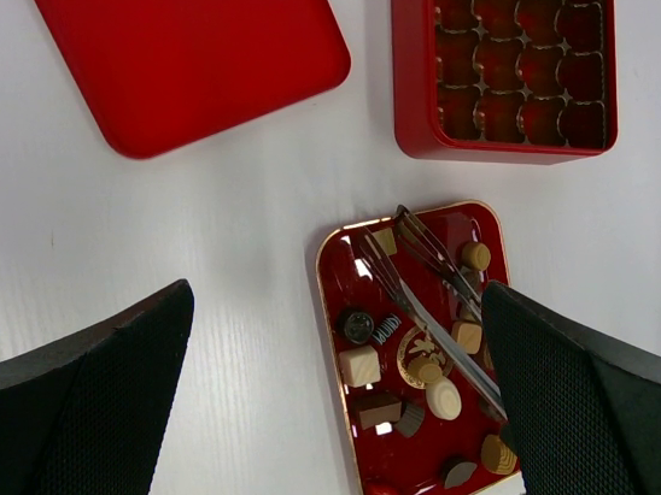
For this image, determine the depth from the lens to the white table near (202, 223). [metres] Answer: 0.331 metres
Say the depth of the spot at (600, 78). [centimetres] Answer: 39.0 centimetres
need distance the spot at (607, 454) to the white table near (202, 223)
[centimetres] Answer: 29.1 centimetres
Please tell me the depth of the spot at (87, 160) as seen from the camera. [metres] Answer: 0.307 metres
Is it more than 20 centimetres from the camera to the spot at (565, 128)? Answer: yes
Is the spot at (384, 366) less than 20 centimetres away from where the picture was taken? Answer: no
